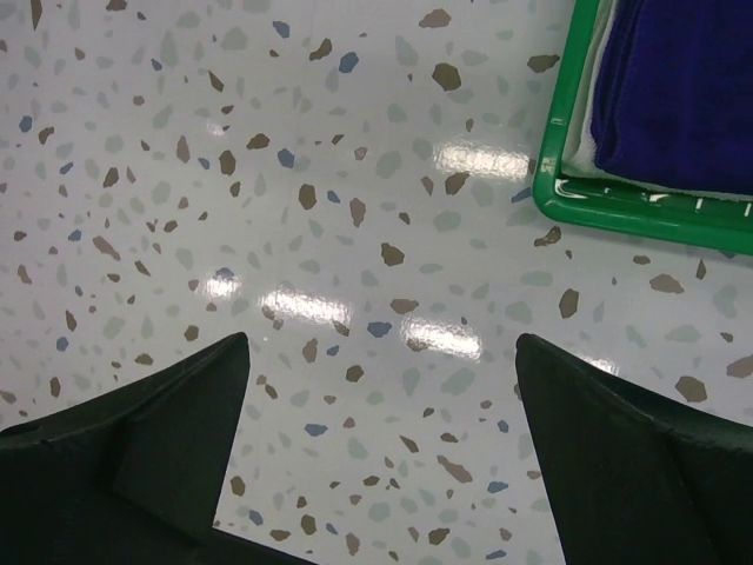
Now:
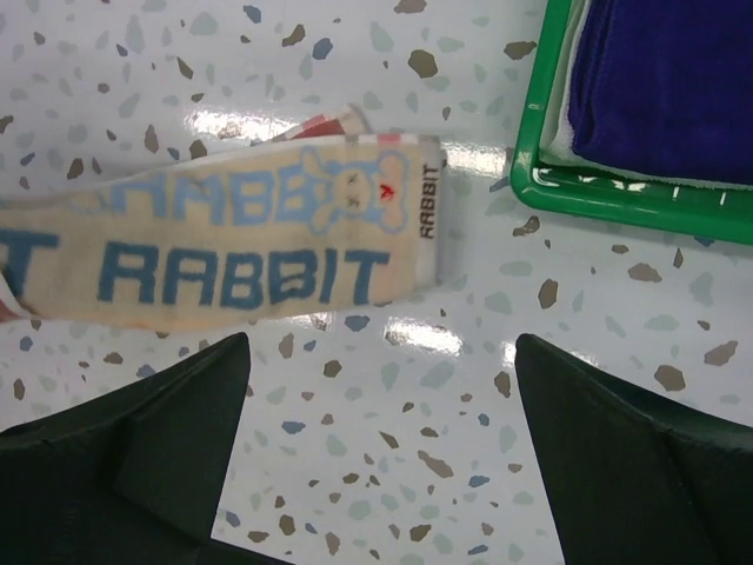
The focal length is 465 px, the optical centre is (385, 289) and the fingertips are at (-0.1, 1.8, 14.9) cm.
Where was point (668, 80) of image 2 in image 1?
[692, 95]
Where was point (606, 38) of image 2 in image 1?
[630, 54]
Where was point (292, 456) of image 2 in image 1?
[314, 457]
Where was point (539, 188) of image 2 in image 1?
[561, 201]
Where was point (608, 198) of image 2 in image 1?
[630, 211]
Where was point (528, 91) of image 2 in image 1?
[552, 105]
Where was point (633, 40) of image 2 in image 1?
[656, 56]
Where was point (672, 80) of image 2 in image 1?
[695, 95]
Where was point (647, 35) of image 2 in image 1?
[670, 51]
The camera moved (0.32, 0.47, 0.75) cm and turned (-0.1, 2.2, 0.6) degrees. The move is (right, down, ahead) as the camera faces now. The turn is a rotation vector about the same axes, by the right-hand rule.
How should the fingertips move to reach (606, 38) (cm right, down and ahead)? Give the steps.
In image 1: (630, 54)
Lens distortion: small
With the camera's turn undone = (630, 54) rotated by (0.1, -2.2, -0.6) degrees = (605, 55)
Shift in y = 55 - 38 = 17 px
Pixels from centre = 55 - 289 = -234 px
Depth = (focal length * move down - pixels from centre * move ahead) / shift = (465 * 0.47 - (-234) * 0.75) / 17 = (218.55 - (-175.5)) / 17 = 394.05 / 17 = 23.2 cm
Right of the camera ~ 11.2 cm
Down from the camera ~ -12.7 cm
Offset = (right, down, depth) - fingertips = (11.2, -12.7, 23.2) - (-0.1, 1.8, 14.9) = (11.3, -14.5, 8.3) cm
Between the fingers? no
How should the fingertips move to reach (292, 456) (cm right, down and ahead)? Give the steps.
In image 1: (314, 457)
Lens distortion: small
With the camera's turn undone = (314, 457) rotated by (0.1, -2.2, -0.6) degrees = (297, 458)
Shift in x = 297 - 292 = 5 px, too small to triangulate
Depth ~ 37.2 cm
Right of the camera = (x - centre x) * depth / focal length = (292 - 385) * 37.2 / 465 = -7.4 cm
Down from the camera = (y - centre y) * depth / focal length = (456 - 289) * 37.2 / 465 = 13.4 cm
Offset = (right, down, depth) - fingertips = (-7.4, 13.4, 37.2) - (-0.1, 1.8, 14.9) = (-7.3, 11.6, 22.3) cm
Between the fingers? no
